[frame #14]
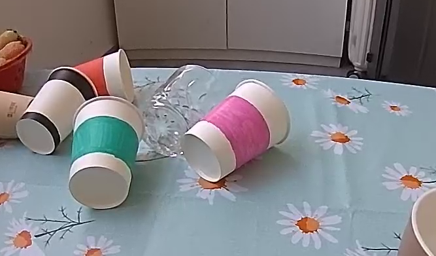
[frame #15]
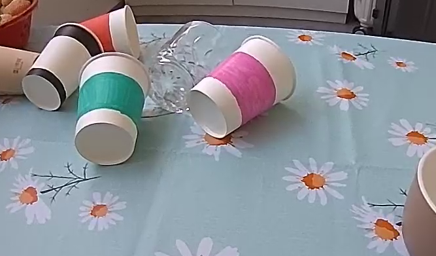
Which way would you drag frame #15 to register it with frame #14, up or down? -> down
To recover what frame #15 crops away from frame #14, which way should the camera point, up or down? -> up
